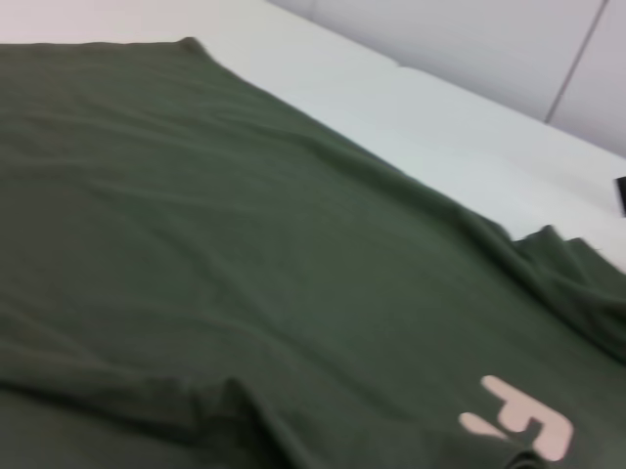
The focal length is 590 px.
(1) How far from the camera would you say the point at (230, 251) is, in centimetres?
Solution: 35.0 cm
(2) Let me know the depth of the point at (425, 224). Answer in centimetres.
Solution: 44.3 cm
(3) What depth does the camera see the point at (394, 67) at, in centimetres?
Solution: 82.9 cm
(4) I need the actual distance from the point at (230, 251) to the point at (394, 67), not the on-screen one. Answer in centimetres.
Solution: 56.3 cm
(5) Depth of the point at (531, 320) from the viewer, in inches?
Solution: 14.6 in
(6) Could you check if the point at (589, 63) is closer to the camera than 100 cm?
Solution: Yes
